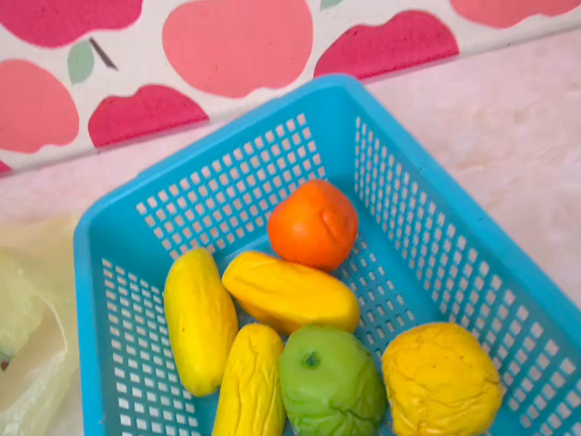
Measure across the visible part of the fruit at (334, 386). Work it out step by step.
Physical span ≈ 6.3 cm
Edge pixels: (283, 406), (376, 370)
Span in pixels = √((376 - 283)² + (406 - 370)²) = 100 px
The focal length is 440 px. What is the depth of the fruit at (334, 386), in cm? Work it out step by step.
Depth = focal length · physical span / span in pixels = 440 · 6.3 / 100 = 27.7 cm
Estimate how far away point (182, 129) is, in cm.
60.5
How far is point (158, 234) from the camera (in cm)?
39.8
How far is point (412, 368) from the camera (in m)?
0.260
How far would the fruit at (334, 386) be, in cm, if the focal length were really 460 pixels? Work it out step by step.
Depth = focal length · physical span / span in pixels = 460 · 6.3 / 100 = 29.0 cm
